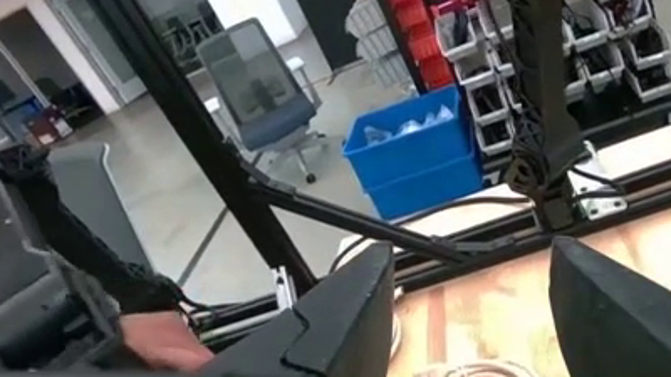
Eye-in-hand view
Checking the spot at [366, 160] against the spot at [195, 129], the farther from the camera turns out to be the spot at [366, 160].
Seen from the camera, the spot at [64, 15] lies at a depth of 536 centimetres.
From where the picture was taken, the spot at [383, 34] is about 292 centimetres away.
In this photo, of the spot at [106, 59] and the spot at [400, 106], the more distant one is the spot at [106, 59].
